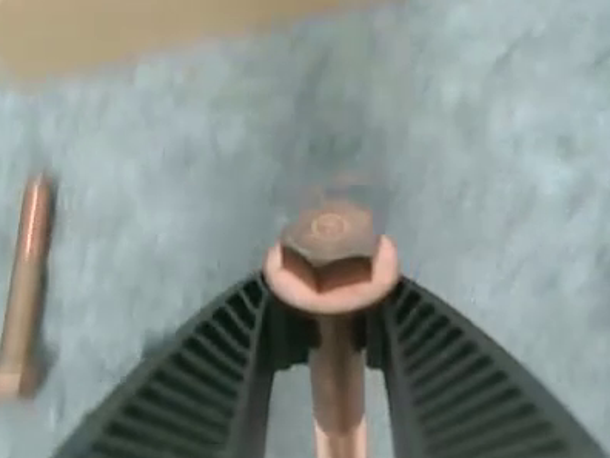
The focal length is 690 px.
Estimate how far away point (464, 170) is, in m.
0.310
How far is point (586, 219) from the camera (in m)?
0.319
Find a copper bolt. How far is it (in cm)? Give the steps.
Location: (14, 375)
Edges: (10, 400), (52, 191)
Apparent size = sqrt((52 - 10)^2 + (400 - 191)^2) = 213 px
Actual size: about 7.3 cm
Distance from the camera = focal length * actual size / apparent size = 690 * 7.3 / 213 = 23.6 cm
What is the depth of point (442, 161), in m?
0.308
